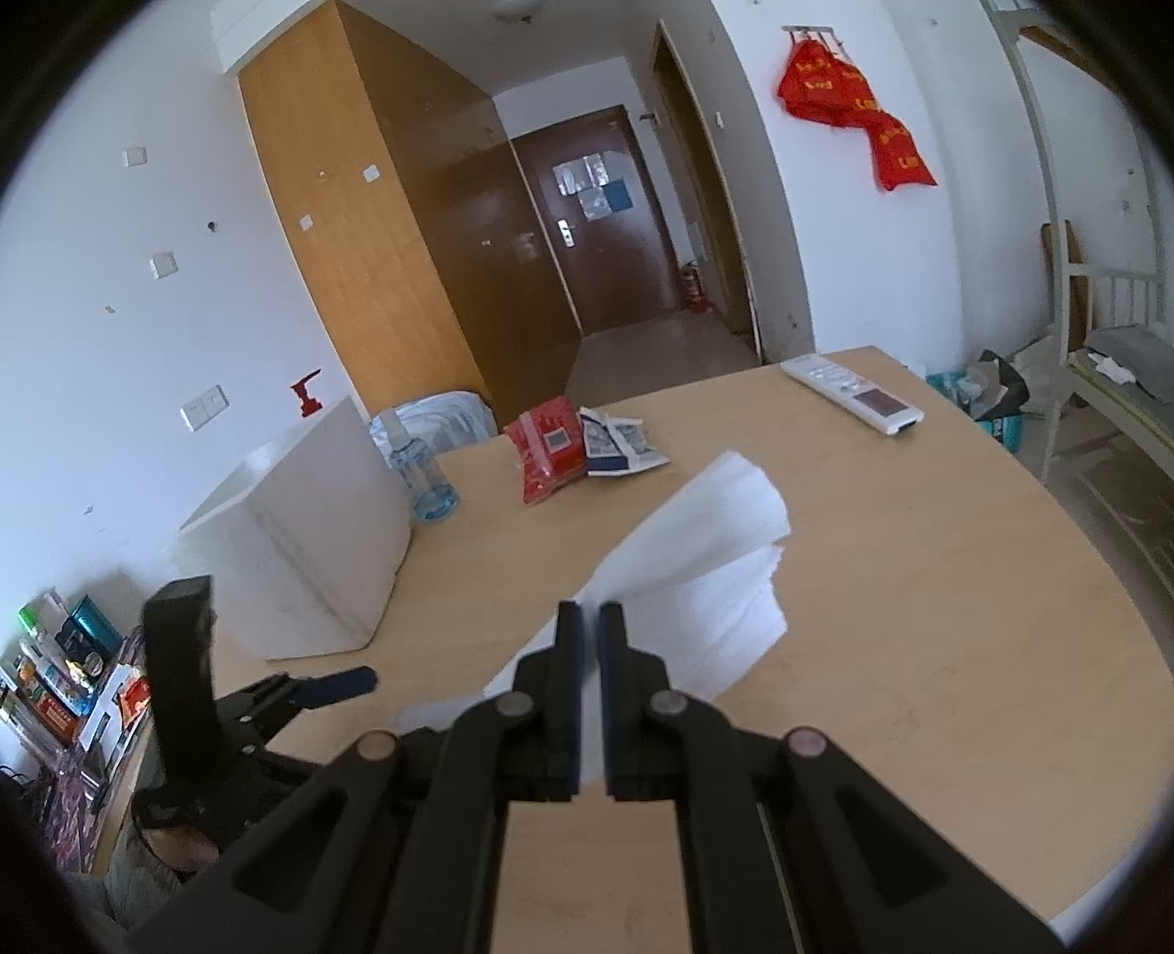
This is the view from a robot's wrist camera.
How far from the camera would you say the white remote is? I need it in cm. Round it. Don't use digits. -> thirty-eight centimetres
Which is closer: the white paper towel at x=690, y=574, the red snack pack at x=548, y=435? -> the white paper towel
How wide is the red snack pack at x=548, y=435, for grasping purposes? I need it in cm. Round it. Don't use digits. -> six centimetres
